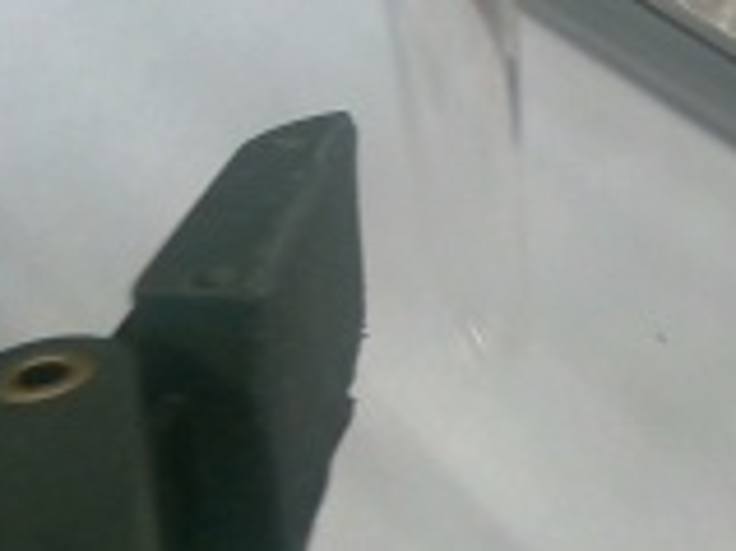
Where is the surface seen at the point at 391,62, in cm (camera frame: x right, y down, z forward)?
(0.7, -5.5, 25.9)

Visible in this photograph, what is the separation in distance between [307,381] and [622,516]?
11.2cm

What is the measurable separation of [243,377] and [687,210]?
0.162 metres

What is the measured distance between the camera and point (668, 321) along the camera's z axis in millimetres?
204

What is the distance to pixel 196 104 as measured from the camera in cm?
26.0

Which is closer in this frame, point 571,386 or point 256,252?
point 256,252

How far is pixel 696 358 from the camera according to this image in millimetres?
198

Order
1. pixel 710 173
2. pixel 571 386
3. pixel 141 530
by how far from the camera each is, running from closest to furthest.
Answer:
pixel 141 530 → pixel 571 386 → pixel 710 173

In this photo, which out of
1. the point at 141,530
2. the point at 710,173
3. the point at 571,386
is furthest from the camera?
the point at 710,173

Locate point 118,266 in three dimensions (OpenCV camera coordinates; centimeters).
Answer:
(-5.3, -0.3, 23.5)

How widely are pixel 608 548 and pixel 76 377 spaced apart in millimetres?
128

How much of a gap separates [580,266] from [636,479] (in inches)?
1.94

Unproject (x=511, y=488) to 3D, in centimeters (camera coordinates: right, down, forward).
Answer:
(2.8, 4.0, 19.0)

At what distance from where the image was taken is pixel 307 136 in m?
0.103

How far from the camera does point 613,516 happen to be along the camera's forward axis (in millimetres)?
184

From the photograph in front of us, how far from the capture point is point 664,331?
0.203 metres

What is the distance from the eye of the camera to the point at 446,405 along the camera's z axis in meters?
0.202

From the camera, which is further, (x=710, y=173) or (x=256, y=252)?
(x=710, y=173)

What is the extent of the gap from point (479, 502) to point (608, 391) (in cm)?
3.4

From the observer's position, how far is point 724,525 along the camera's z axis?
0.588 ft

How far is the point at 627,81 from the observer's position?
0.244 meters

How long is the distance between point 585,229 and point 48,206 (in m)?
0.124
